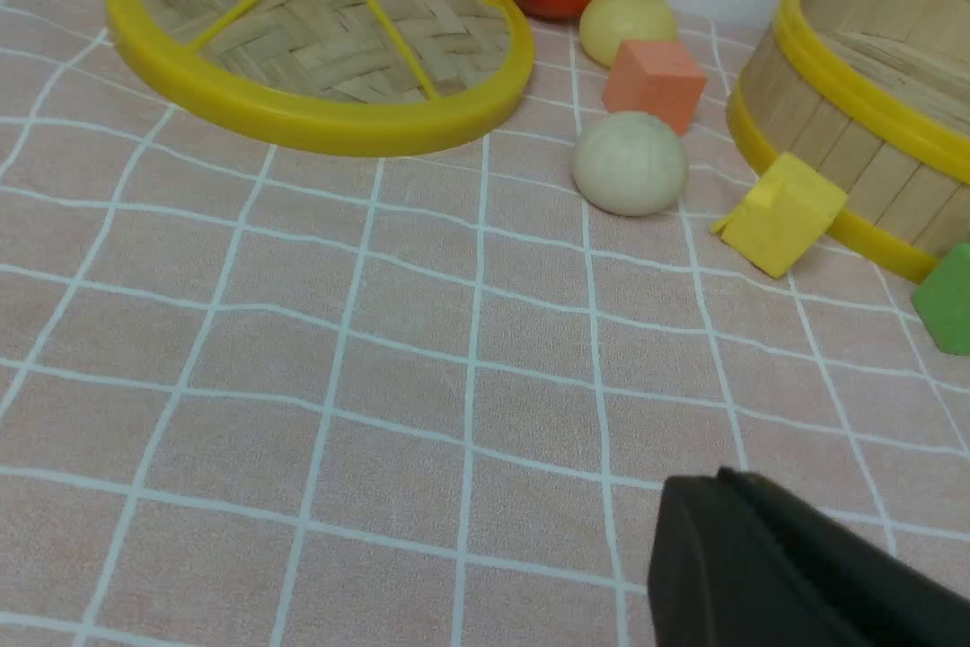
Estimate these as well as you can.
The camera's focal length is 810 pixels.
What depth does the camera see the bench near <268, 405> at in millimeters?

260

How far would I have to move to get from the salmon block near <653, 84> to the flat lid near <322, 126> in a straight line in millimeters?

171

What's the depth of the salmon block near <653, 84> in this frame in millimeters?

405

I'm about to grab the yellow block near <782, 214>. How wide is it in millimeters?

48

